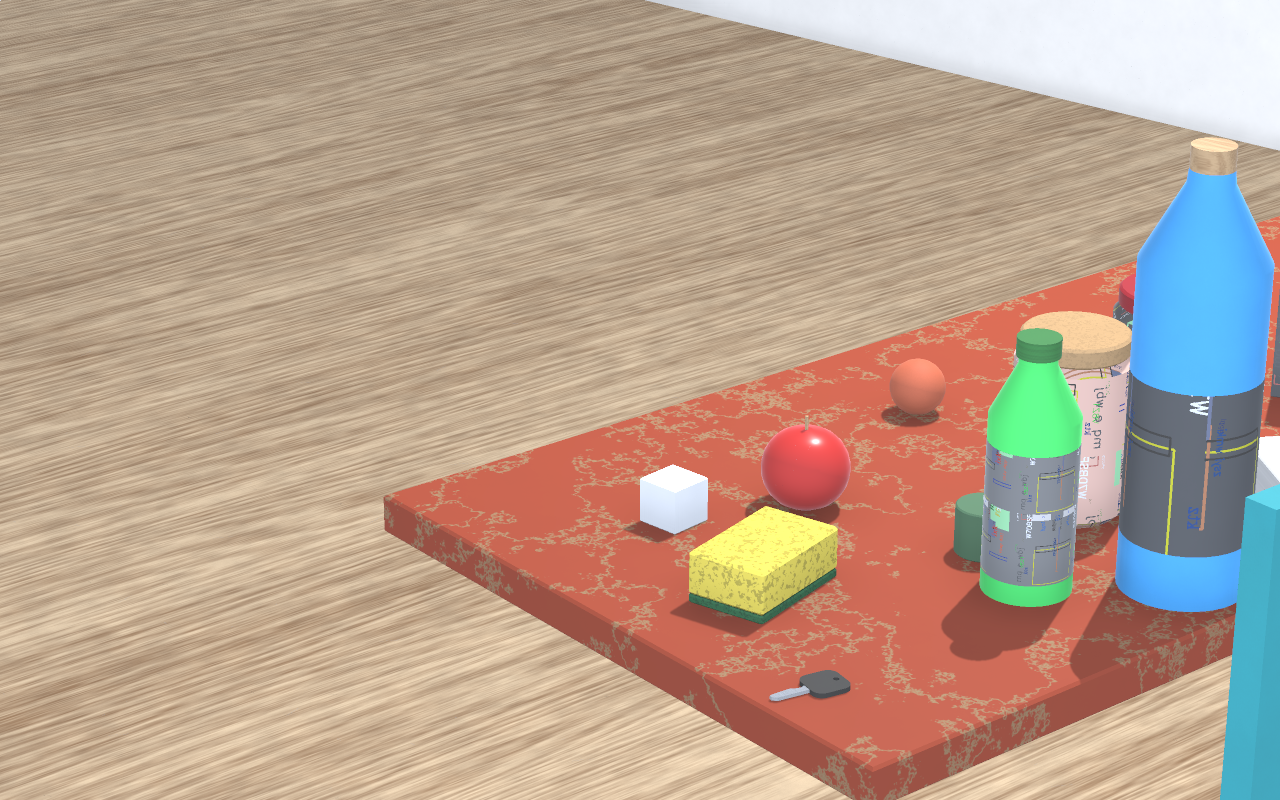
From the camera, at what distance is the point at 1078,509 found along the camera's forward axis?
7.166 ft

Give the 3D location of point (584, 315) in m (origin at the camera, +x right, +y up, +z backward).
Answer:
(-0.088, 0.135, -4.978)

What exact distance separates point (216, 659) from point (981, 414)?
1.711m

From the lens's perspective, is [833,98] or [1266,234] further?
[833,98]

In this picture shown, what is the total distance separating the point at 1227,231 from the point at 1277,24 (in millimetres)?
3838

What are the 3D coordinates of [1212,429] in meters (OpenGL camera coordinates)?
(0.371, -0.019, -2.025)

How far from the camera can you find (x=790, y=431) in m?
2.209

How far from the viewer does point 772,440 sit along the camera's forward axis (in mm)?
2214

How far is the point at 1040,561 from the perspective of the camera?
2069mm

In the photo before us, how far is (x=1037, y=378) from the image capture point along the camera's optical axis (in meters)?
2.036

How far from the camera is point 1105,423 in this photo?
85.18 inches

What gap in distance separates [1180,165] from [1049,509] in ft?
12.272

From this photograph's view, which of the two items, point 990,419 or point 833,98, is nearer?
point 990,419

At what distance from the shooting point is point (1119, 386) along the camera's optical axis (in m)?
2.159

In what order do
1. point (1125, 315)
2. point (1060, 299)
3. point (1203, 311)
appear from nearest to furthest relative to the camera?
1. point (1203, 311)
2. point (1125, 315)
3. point (1060, 299)

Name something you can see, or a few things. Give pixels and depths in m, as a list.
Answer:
- block (673,499): 2.174 m
- bottle (1031,479): 2.046 m

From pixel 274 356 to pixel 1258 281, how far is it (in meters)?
2.973

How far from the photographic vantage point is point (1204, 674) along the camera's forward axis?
3.846 meters
